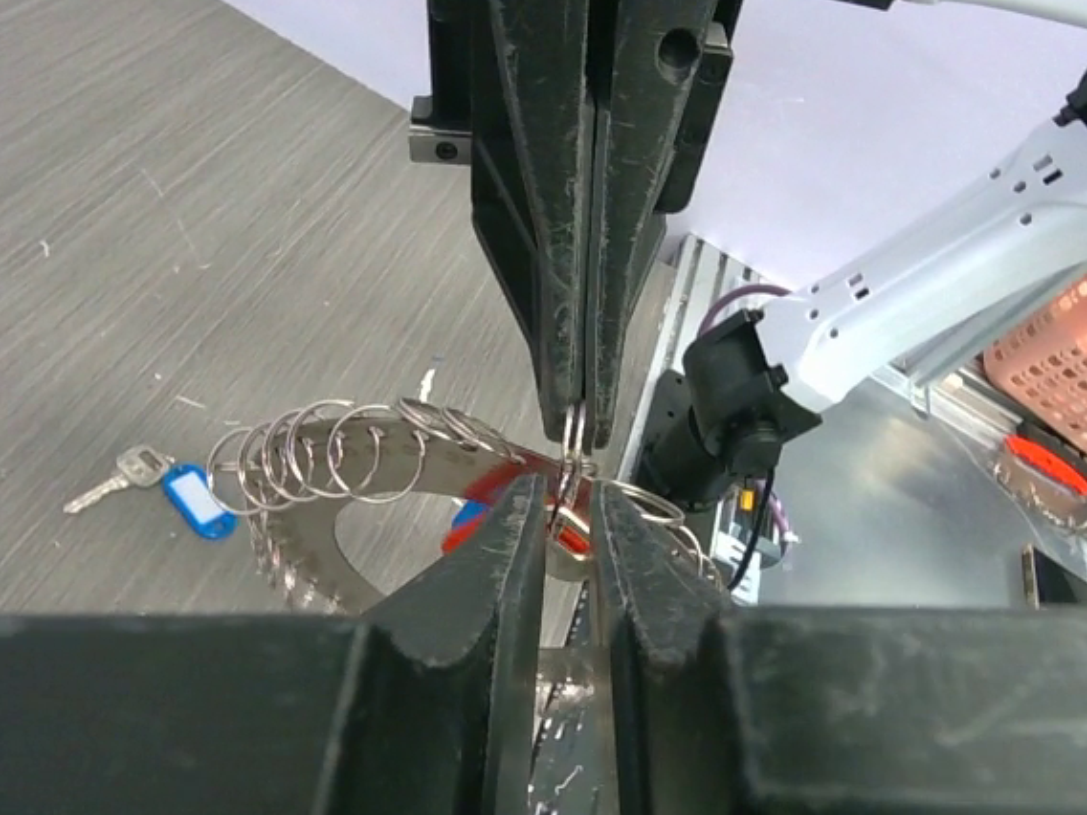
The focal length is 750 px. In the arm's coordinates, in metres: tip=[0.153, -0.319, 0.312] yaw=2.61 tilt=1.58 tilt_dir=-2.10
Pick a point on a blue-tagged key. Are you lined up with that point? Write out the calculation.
Blue-tagged key: pixel (184, 484)
Going straight down, the gripper lands at: (318, 807)
Gap right in the image ≈ -0.107 m
Gap up in the image ≈ 0.148 m
Image right, in the arm's axes = (cos(yaw), sin(yaw)) = (cos(2.61), sin(2.61)) = (-0.862, 0.507)
Image up, in the arm's axes = (-sin(yaw), cos(yaw)) = (-0.507, -0.862)
Move = gap right × image right + gap up × image up = -0.107 × (-0.862, 0.507) + 0.148 × (-0.507, -0.862) = (0.017, -0.182) m
New position = tip + move = (0.153, -0.319) + (0.017, -0.182) = (0.170, -0.501) m
Distance to move = √(0.017² + (-0.182)²) = 0.183 m
Lined up (within 0.02 m)? 0.183 ≥ 0.02, so no
